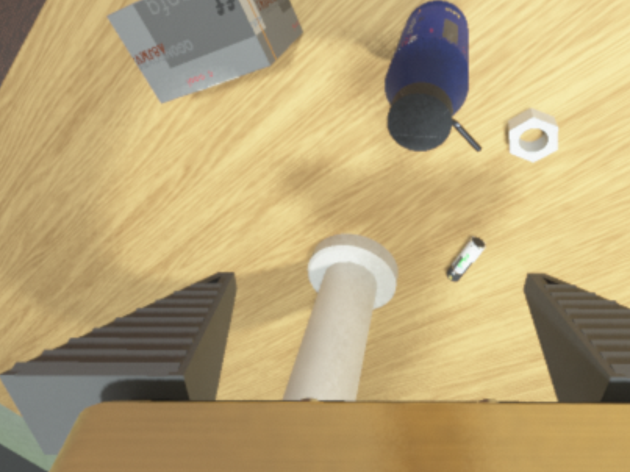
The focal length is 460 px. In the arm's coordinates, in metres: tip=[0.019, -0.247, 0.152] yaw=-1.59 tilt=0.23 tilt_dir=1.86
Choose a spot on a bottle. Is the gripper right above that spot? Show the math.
Bottle: at (427, 75)
Going straight down, the gripper lands at: (412, 127)
Gap right in the picture: about 0.004 m
Gap up in the picture: about 0.017 m
Picture right, in the arm's axes = (cos(yaw), sin(yaw)) = (cos(-1.59), sin(-1.59)) = (-0.019, -1.000)
Picture up, in the arm's axes = (-sin(yaw), cos(yaw)) = (1.000, -0.019)
Move = gap right * picture right + gap up * picture up = 0.004 * (-0.019, -1.000) + 0.017 * (1.000, -0.019) = (0.017, -0.004) m
New position = tip + move = (0.019, -0.247) + (0.017, -0.004) = (0.036, -0.251) m
Length of the move = sqrt(0.017^2 + (-0.004)^2) = 0.017 m
Lined up (within 0.02 m)? 0.017 < 0.02, so yes
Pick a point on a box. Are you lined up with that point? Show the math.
Box: at (210, 25)
Going straight down, the gripper lands at: (412, 127)
Gap right in the picture: about -0.131 m
Gap up in the picture: about 0.019 m
Picture right, in the arm's axes = (cos(yaw), sin(yaw)) = (cos(-1.59), sin(-1.59)) = (-0.019, -1.000)
Picture up, in the arm's axes = (-sin(yaw), cos(yaw)) = (1.000, -0.019)
Move = gap right * picture right + gap up * picture up = -0.131 * (-0.019, -1.000) + 0.019 * (1.000, -0.019) = (0.021, 0.131) m
New position = tip + move = (0.019, -0.247) + (0.021, 0.131) = (0.040, -0.116) m
Length of the move = sqrt(0.021^2 + 0.131^2) = 0.133 m
Lined up (within 0.02 m)? 0.133 >= 0.02, so no
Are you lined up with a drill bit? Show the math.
Drill bit: at (466, 136)
Going straight down, the gripper lands at: (412, 127)
Gap right in the picture: about 0.035 m
Gap up in the picture: about -0.074 m
Picture right, in the arm's axes = (cos(yaw), sin(yaw)) = (cos(-1.59), sin(-1.59)) = (-0.019, -1.000)
Picture up, in the arm's axes = (-sin(yaw), cos(yaw)) = (1.000, -0.019)
Move = gap right * picture right + gap up * picture up = 0.035 * (-0.019, -1.000) + (-0.074) * (1.000, -0.019) = (-0.075, -0.034) m
New position = tip + move = (0.019, -0.247) + (-0.075, -0.034) = (-0.056, -0.281) m
Length of the move = sqrt((-0.075)^2 + (-0.034)^2) = 0.082 m
Lined up (within 0.02 m)? 0.082 >= 0.02, so no
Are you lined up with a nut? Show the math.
Nut: at (533, 146)
Going straight down, the gripper lands at: (412, 127)
Gap right in the picture: about 0.085 m
Gap up in the picture: about -0.075 m
Picture right, in the arm's axes = (cos(yaw), sin(yaw)) = (cos(-1.59), sin(-1.59)) = (-0.019, -1.000)
Picture up, in the arm's axes = (-sin(yaw), cos(yaw)) = (1.000, -0.019)
Move = gap right * picture right + gap up * picture up = 0.085 * (-0.019, -1.000) + (-0.075) * (1.000, -0.019) = (-0.077, -0.084) m
New position = tip + move = (0.019, -0.247) + (-0.077, -0.084) = (-0.058, -0.331) m
Length of the move = sqrt((-0.077)^2 + (-0.084)^2) = 0.114 m
Lined up (within 0.02 m)? 0.114 >= 0.02, so no
